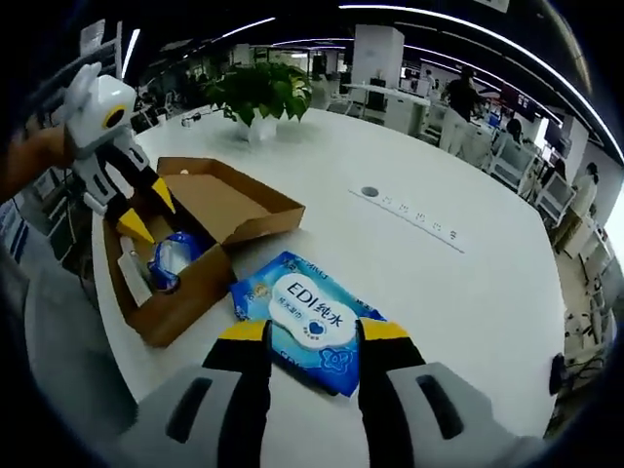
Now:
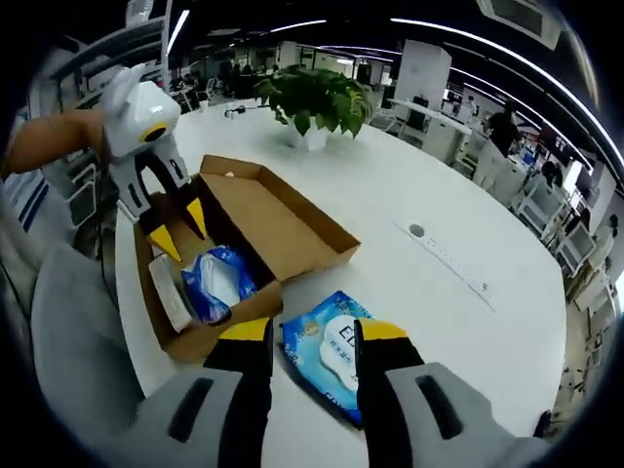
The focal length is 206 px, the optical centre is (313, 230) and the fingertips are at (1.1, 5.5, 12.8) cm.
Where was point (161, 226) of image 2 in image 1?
[129, 210]
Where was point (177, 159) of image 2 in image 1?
[136, 147]
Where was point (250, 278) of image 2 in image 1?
[200, 250]
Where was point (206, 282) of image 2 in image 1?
[165, 263]
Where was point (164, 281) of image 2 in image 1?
[131, 272]
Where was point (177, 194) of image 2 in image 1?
[140, 177]
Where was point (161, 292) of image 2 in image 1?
[128, 280]
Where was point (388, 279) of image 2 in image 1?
[340, 238]
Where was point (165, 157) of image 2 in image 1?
[124, 147]
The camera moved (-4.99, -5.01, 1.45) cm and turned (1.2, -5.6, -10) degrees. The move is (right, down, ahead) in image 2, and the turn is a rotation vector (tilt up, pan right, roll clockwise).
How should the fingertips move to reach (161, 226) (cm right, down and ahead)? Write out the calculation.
Same point in image 1: (129, 210)
Lens distortion: too large to triangulate
Depth by eye ≈ 17.1 cm
Right of the camera ≈ -15.7 cm
Down from the camera ≈ -0.4 cm
Offset = (right, down, depth) − fingertips = (-15.7, -0.4, 17.1) − (1.1, 5.5, 12.8) = (-16.8, -5.9, 4.3) cm
Between the fingers? no
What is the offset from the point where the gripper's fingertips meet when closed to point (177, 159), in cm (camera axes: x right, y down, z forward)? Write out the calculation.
Same point in image 1: (136, 147)
Lens distortion: too large to triangulate
Depth by eye ≈ 18.6 cm
Right of the camera ≈ -15.3 cm
Down from the camera ≈ -8.0 cm
Offset = (right, down, depth) − fingertips = (-15.3, -8.0, 18.6) − (1.1, 5.5, 12.8) = (-16.4, -13.5, 5.8) cm
Between the fingers? no
